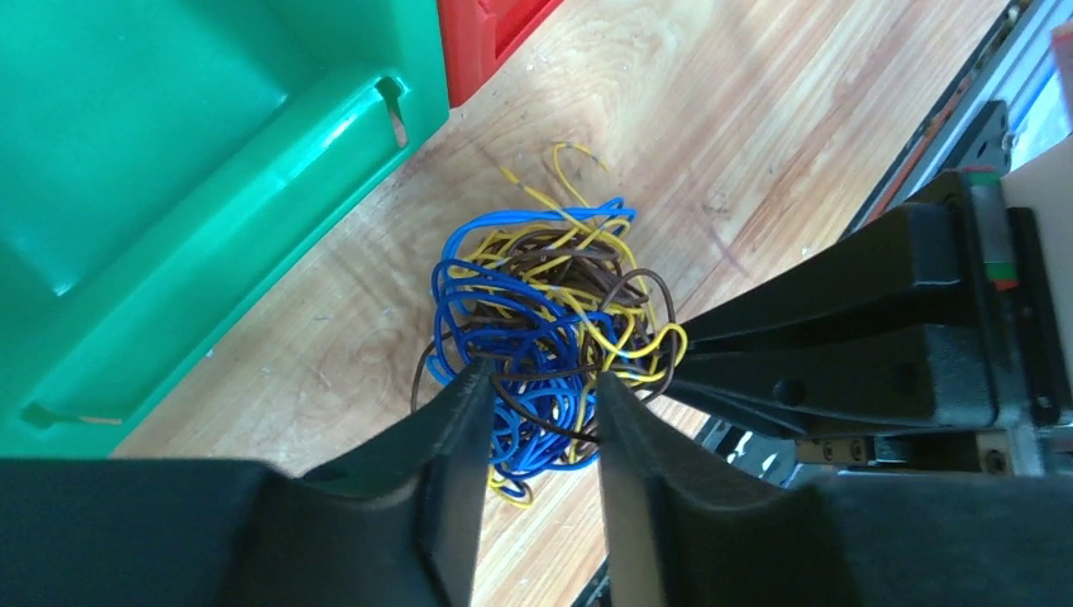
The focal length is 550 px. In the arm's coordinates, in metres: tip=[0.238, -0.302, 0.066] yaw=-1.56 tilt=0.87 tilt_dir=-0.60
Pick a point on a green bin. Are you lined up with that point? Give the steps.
Green bin: pixel (210, 120)
Going straight down, the gripper lands at: (530, 370)
Gap right in the image ≈ -0.070 m
Gap up in the image ≈ 0.067 m
Image right, in the arm's axes = (cos(yaw), sin(yaw)) = (cos(-1.56), sin(-1.56)) = (0.011, -1.000)
Image up, in the arm's axes = (-sin(yaw), cos(yaw)) = (1.000, 0.011)
Move = gap right × image right + gap up × image up = -0.070 × (0.011, -1.000) + 0.067 × (1.000, 0.011) = (0.066, 0.071) m
Goal = tip + move = (0.238, -0.302) + (0.066, 0.071) = (0.304, -0.231) m
Length of the move = √(0.066² + 0.071²) = 0.097 m
Lined up (within 0.02 m)? 0.097 ≥ 0.02, so no
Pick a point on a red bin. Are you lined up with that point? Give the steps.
Red bin: pixel (486, 25)
Going straight down, the gripper lands at: (530, 370)
Gap right in the image ≈ -0.015 m
Gap up in the image ≈ 0.088 m
Image right, in the arm's axes = (cos(yaw), sin(yaw)) = (cos(-1.56), sin(-1.56)) = (0.011, -1.000)
Image up, in the arm's axes = (-sin(yaw), cos(yaw)) = (1.000, 0.011)
Move = gap right × image right + gap up × image up = -0.015 × (0.011, -1.000) + 0.088 × (1.000, 0.011) = (0.088, 0.016) m
Goal = tip + move = (0.238, -0.302) + (0.088, 0.016) = (0.326, -0.286) m
Length of the move = √(0.088² + 0.016²) = 0.089 m
Lined up (within 0.02 m)? 0.089 ≥ 0.02, so no
